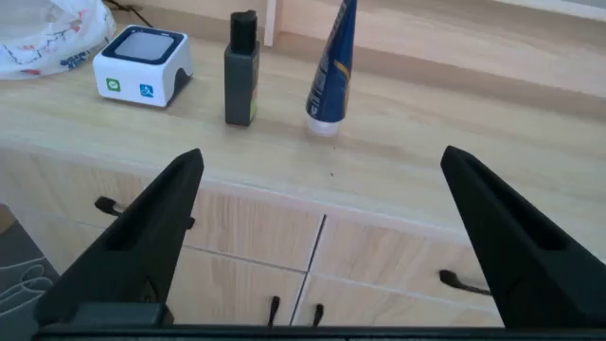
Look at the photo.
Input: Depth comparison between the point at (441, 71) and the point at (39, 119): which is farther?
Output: The point at (441, 71)
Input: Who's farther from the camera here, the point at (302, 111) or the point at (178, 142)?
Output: The point at (302, 111)
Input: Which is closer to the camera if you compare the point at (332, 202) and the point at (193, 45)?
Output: The point at (332, 202)
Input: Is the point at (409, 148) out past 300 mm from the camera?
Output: Yep
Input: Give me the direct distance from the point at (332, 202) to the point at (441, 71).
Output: Approximately 473 mm
